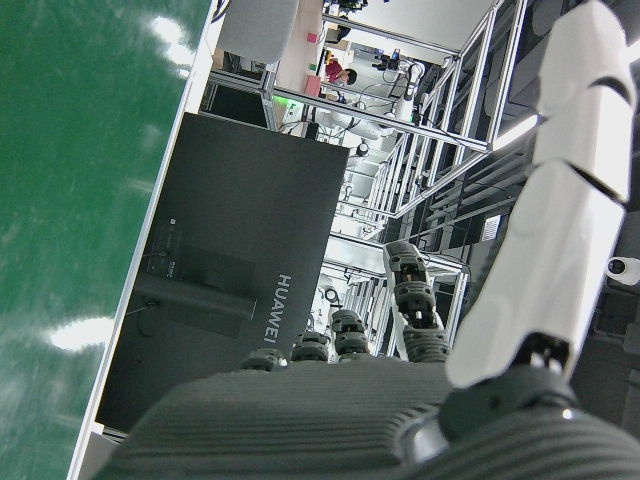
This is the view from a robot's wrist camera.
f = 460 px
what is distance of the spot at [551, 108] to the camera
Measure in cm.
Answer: ~8.5 cm
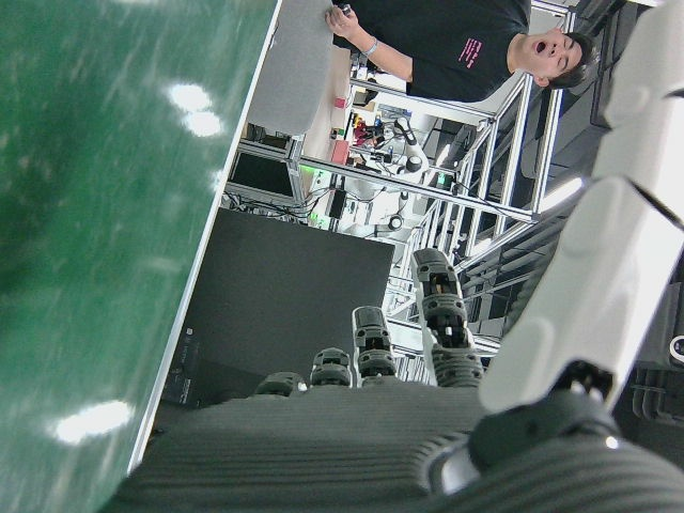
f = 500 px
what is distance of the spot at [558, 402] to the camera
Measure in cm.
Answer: ~6.9 cm
